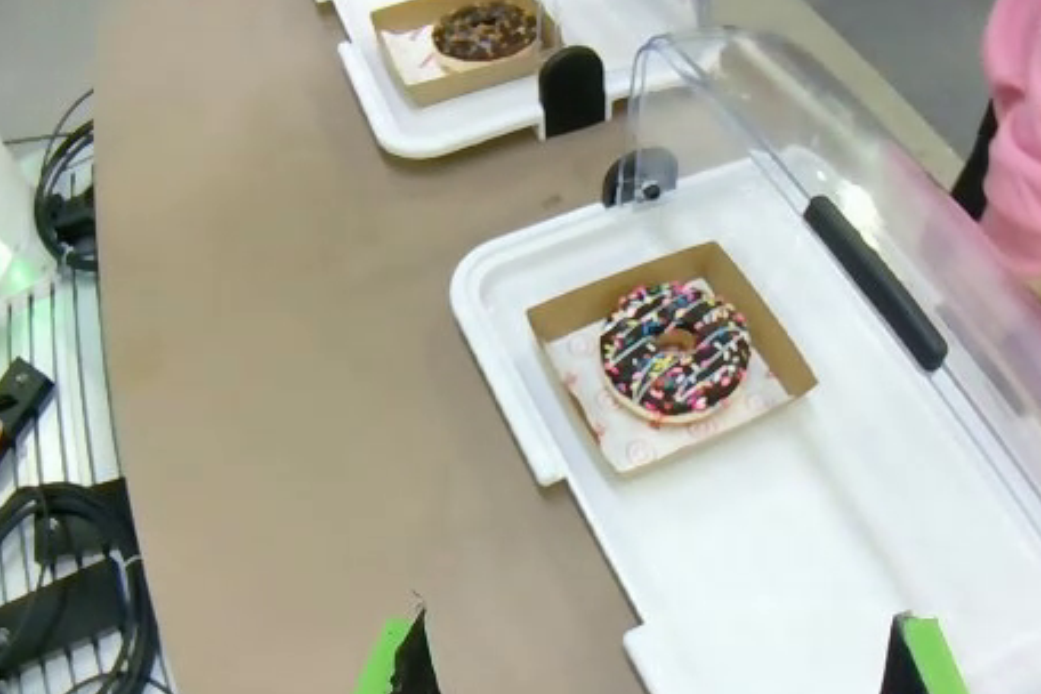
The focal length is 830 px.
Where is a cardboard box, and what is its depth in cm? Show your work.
Pixel: (567, 320)
Edge pixels: (570, 399), (766, 306)
Apparent size = √((766 - 570)² + (399 - 306)²) = 217 px
Physical size ≈ 13.8 cm
Distance from the camera = focal length · physical size / apparent size = 830 · 13.8 / 217 = 52.8 cm
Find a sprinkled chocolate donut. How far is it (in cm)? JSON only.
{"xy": [491, 30], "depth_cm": 66.4}
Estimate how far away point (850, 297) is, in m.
0.569
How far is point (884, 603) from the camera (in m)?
0.466
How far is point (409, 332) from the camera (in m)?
0.545
